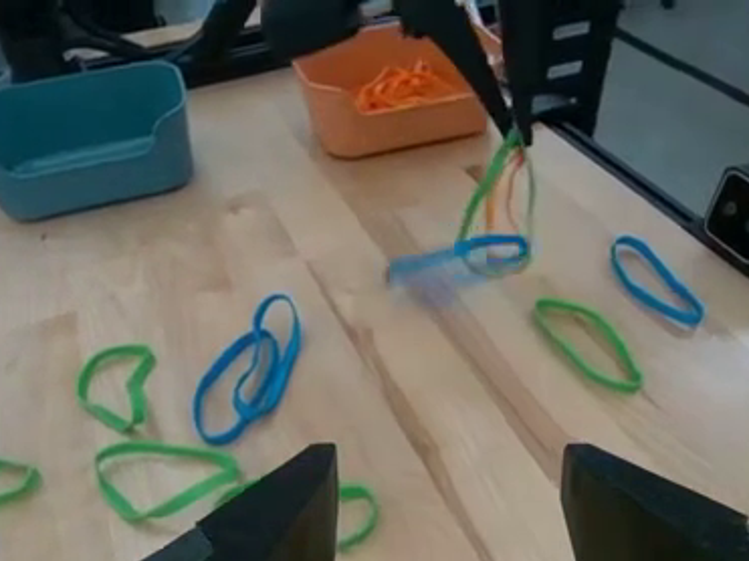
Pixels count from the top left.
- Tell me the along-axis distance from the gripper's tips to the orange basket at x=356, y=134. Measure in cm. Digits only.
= 41.3
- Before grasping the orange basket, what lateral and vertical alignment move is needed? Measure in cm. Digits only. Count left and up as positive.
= [4.0, 5.4]
